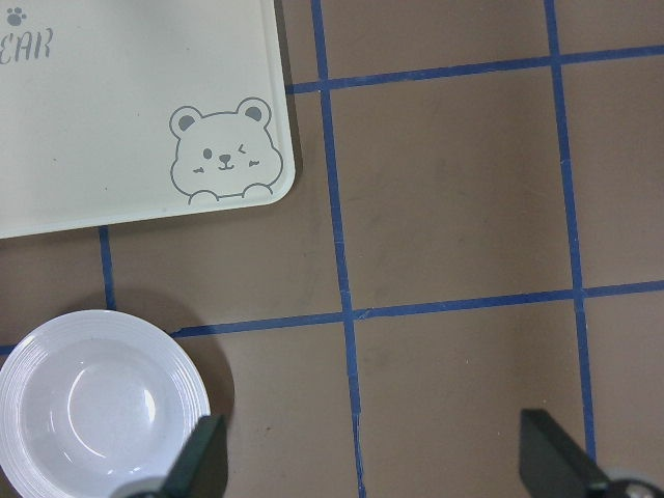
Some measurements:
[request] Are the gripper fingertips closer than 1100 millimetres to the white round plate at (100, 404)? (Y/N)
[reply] Y
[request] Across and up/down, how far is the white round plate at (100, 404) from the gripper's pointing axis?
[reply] 256 millimetres to the left and 141 millimetres down
